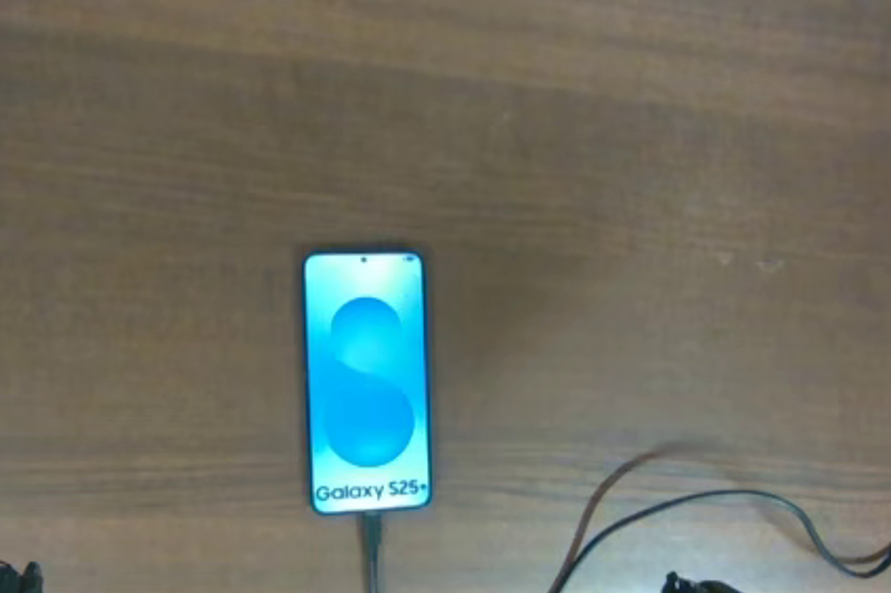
> Hey, how wide's the phone located at (365, 336)? Give it in inches. Just the number.
2.8
> Report the longest visible dimension of the phone located at (365, 336). Give it in inches. Just the number.
6.2
> Need depth of the phone located at (365, 336) from the camera. Give it in inches. Just the number.
16.3
